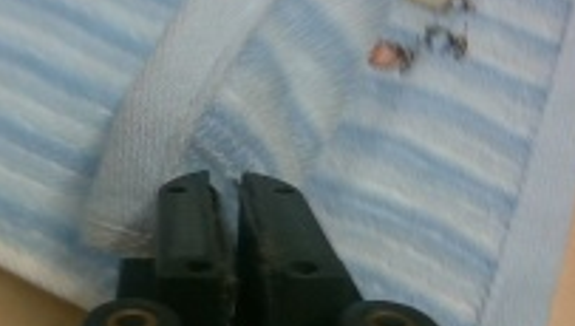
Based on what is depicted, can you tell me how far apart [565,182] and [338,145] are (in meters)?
0.059

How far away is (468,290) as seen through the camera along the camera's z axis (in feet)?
0.505

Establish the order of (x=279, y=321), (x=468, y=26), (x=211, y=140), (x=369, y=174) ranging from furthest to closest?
1. (x=468, y=26)
2. (x=369, y=174)
3. (x=211, y=140)
4. (x=279, y=321)

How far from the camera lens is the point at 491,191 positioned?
0.554 ft

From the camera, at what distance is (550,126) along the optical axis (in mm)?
183

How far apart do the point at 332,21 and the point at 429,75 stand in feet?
0.115

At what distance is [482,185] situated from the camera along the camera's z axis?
0.556ft

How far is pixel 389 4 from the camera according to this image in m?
0.186

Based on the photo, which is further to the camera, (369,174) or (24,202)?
(369,174)

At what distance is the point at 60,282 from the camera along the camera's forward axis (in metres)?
0.133

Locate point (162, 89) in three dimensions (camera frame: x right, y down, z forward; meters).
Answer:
(-0.026, -0.015, 0.128)

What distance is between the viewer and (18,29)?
6.55 inches

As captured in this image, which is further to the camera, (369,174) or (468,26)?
(468,26)

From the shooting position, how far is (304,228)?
9.3 centimetres

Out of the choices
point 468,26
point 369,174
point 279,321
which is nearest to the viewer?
point 279,321

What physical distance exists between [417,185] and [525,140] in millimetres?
35

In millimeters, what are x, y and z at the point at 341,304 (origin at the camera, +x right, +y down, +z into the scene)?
(7, 18, 81)

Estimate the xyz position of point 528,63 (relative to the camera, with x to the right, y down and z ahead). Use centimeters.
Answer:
(6.7, -2.8, 19.3)

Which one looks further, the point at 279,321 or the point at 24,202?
the point at 24,202

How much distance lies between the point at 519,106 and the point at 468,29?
0.028 metres

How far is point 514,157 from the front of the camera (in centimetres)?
17.6

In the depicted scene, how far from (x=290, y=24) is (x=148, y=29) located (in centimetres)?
4.5
